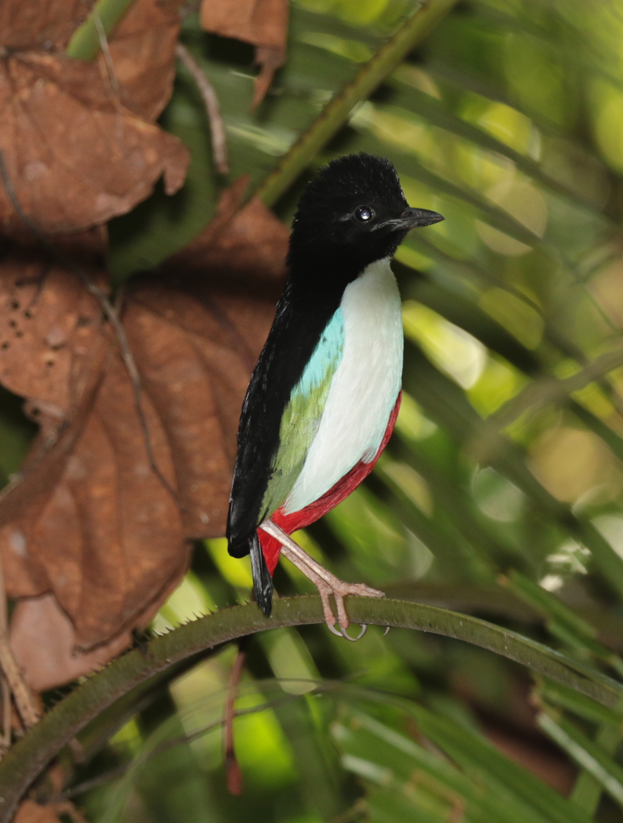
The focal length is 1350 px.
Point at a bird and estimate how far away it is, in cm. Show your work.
Position in the image: (325, 373)
Endpoints: (269, 614), (371, 156)
Apparent size = sqrt((371 - 269)^2 + (614 - 156)^2) = 469 px
Actual size: about 14.2 cm
Depth = focal length * actual size / apparent size = 1350 * 14.2 / 469 = 40.9 cm
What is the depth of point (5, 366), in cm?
47.6
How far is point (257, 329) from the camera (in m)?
0.513
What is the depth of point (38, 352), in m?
0.486
